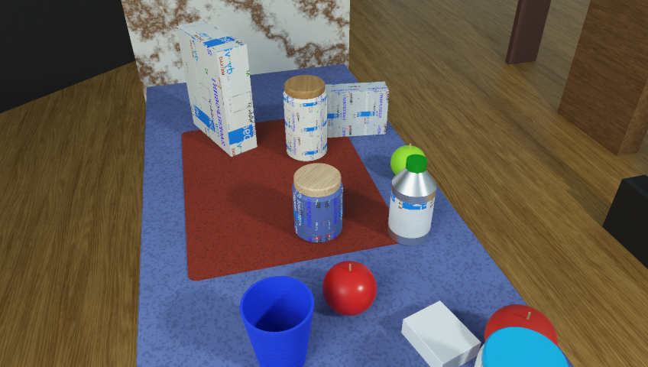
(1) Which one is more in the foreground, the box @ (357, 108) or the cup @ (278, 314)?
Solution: the cup
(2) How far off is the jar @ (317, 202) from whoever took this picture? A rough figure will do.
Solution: approx. 72cm
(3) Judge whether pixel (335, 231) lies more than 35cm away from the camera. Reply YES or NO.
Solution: YES
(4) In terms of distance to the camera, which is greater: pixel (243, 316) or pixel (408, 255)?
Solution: pixel (408, 255)
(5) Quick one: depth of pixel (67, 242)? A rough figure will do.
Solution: approx. 205cm
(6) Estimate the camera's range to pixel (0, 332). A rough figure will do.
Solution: approx. 169cm
